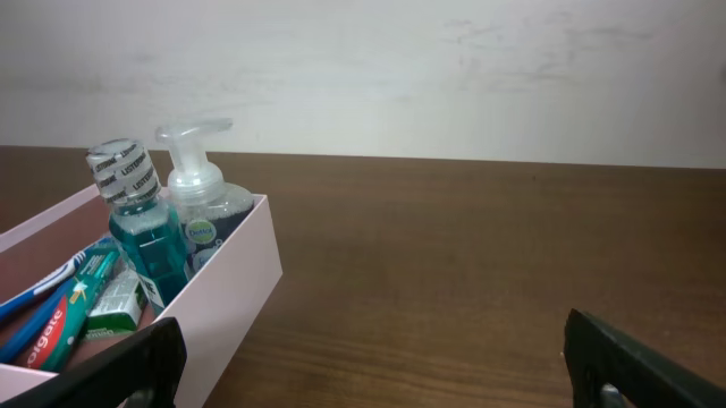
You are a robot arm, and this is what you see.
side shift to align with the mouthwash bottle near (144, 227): Left: 128 mm.
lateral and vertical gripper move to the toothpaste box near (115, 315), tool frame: Left: 203 mm / down: 138 mm.
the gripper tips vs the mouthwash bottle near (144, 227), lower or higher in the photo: Lower.
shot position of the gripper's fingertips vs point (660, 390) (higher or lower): Higher.
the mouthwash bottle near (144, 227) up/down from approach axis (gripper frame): Down: 32 mm.
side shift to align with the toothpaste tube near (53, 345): Left: 231 mm.
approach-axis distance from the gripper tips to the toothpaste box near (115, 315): 161 mm.
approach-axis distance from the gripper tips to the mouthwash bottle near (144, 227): 118 mm.
